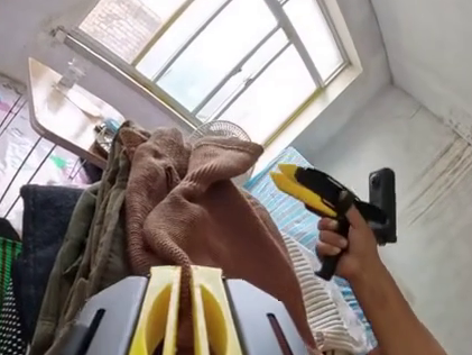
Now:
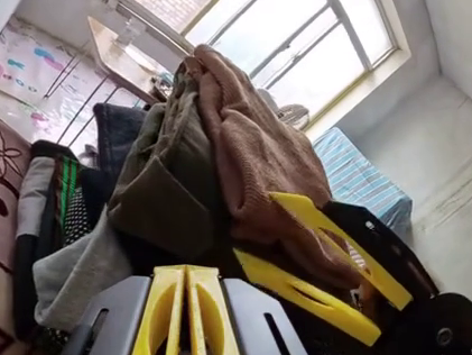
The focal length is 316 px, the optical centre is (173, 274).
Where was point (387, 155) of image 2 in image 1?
[344, 170]
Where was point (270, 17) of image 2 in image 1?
[220, 42]
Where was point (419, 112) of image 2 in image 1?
[374, 125]
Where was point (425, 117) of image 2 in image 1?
[379, 129]
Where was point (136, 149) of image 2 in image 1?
[58, 267]
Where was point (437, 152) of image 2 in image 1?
[394, 163]
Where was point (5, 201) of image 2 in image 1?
out of view
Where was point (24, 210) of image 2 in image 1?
out of view
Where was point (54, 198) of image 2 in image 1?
out of view
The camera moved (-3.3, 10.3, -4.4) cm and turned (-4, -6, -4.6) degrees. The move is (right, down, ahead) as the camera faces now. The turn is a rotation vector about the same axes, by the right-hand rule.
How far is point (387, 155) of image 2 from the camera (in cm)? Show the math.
Match in image 1: (344, 170)
Lens distortion: too large to triangulate
Depth by eye ≈ 269.8 cm
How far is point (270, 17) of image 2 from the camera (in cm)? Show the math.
Match in image 1: (220, 42)
Lens distortion: too large to triangulate
Depth by eye ≈ 200.6 cm
